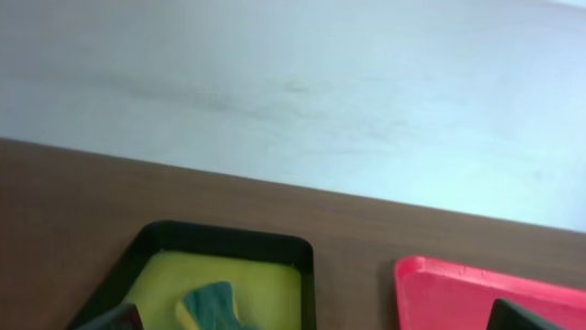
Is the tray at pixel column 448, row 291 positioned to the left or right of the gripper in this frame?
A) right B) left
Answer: A
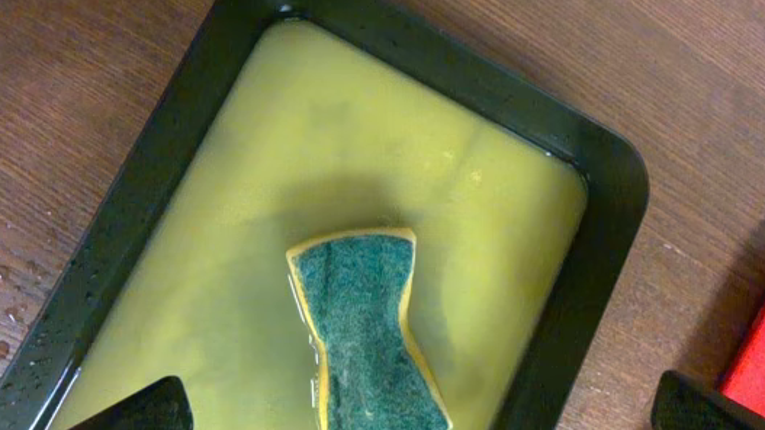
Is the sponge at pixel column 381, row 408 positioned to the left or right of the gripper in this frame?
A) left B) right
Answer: A
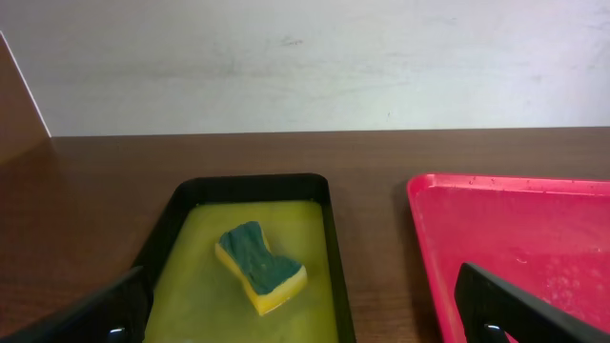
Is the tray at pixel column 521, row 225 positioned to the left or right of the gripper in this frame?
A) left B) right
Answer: B
